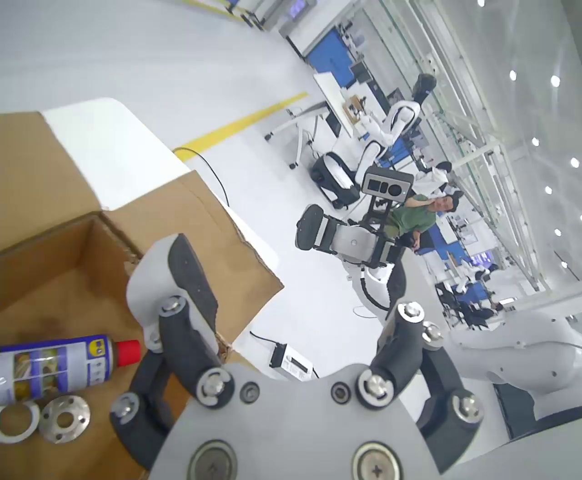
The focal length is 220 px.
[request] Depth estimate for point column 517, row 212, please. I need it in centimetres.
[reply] About 502 cm from the camera.
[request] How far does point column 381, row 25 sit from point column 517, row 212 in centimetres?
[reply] About 548 cm.
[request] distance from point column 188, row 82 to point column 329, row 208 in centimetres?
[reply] Around 190 cm, point to point.
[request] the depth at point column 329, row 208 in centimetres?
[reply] The depth is 272 cm.
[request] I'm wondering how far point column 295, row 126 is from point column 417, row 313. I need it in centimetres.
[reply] I'd say 328 cm.
